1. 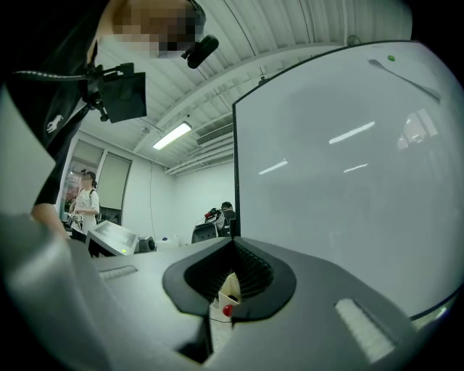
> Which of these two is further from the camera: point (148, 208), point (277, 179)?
Point (148, 208)
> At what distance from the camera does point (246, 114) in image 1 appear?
41.9 centimetres
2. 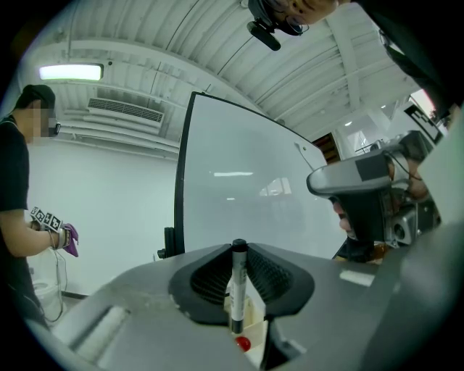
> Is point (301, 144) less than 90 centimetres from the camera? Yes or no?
Yes
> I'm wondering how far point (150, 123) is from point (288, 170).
195.2 centimetres
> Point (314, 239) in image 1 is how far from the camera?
20.0 centimetres
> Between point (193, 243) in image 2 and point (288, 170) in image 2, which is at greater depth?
Point (288, 170) in image 2
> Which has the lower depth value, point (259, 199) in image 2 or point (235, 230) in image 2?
Point (235, 230) in image 2
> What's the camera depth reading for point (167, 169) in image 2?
196.6 centimetres
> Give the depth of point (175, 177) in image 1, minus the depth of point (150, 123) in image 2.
277.2 centimetres
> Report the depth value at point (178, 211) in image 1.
368.5 centimetres
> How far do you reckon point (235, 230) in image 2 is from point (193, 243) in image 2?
11.4 centimetres
